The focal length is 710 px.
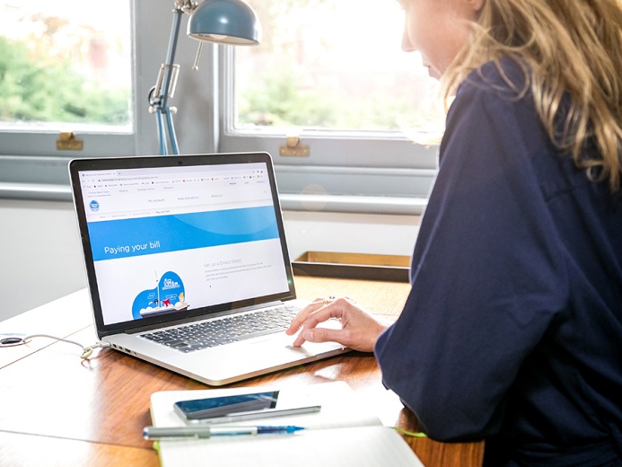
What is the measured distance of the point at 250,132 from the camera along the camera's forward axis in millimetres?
2182

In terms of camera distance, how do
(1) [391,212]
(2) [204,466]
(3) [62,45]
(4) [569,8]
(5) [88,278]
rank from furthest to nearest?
(3) [62,45] > (1) [391,212] > (5) [88,278] > (4) [569,8] > (2) [204,466]

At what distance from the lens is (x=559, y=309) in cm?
66

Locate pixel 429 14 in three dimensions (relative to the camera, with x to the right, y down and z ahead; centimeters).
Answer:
(13, -24, 80)

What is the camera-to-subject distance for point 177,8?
1.61 m

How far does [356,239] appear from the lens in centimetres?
196

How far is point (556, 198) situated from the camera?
69 centimetres

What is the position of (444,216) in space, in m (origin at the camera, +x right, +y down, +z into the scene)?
(0.13, -0.02, 0.68)

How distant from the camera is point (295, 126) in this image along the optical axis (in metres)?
2.15

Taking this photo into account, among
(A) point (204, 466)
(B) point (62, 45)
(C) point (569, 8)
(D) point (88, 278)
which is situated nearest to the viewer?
(A) point (204, 466)

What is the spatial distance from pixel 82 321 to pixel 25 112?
1432 millimetres

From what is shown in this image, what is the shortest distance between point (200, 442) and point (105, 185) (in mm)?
508

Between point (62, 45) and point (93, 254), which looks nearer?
point (93, 254)

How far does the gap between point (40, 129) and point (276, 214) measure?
4.54ft

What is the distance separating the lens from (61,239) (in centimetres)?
215

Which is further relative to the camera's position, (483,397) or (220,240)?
(220,240)

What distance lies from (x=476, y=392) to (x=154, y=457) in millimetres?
308

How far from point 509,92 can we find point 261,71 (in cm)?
153

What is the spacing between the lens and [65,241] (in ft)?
7.04

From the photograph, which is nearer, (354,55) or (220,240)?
(220,240)

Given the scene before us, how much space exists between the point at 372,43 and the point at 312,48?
0.57 ft

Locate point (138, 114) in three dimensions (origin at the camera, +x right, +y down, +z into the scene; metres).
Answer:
(-0.52, -0.36, 2.15)

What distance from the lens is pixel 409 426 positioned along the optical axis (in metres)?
0.75
